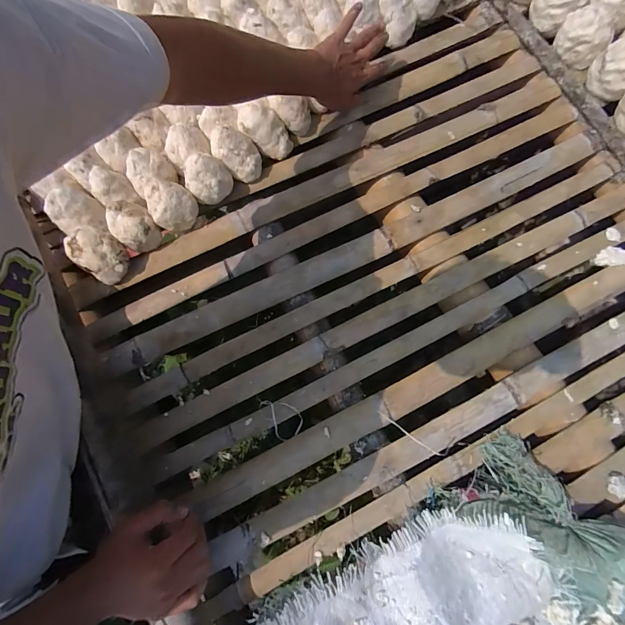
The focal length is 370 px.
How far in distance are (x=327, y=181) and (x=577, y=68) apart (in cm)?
52.3

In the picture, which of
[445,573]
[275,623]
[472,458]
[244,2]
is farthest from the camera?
[244,2]

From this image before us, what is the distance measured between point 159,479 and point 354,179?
56.0 centimetres

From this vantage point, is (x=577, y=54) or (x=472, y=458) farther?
(x=577, y=54)

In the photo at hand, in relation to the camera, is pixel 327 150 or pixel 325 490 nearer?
pixel 325 490

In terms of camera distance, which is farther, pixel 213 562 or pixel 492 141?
pixel 492 141

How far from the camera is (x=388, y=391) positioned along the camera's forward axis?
562 mm

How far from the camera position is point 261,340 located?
1.861 ft

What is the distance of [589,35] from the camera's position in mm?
637

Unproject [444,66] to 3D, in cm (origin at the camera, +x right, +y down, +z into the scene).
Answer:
(25.2, -46.9, 70.2)

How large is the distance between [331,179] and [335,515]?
531 millimetres

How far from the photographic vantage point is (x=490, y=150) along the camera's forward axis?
2.175 ft

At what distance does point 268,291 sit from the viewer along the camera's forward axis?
0.585m

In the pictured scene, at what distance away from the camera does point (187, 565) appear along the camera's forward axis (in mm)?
403

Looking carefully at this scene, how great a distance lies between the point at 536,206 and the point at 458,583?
1.978ft

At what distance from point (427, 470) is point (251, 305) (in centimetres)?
36.1

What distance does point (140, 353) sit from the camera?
1.830 ft

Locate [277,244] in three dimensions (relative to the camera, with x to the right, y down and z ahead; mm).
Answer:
(-58, -113, 611)

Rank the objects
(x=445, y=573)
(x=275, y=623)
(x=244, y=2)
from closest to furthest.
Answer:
(x=275, y=623), (x=445, y=573), (x=244, y=2)

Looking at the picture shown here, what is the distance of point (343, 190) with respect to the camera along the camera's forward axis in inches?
25.10

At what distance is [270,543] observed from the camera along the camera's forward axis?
508 mm

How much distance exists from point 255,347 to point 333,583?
12.87 inches

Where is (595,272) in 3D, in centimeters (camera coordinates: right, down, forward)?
(47.3, -6.6, 61.5)
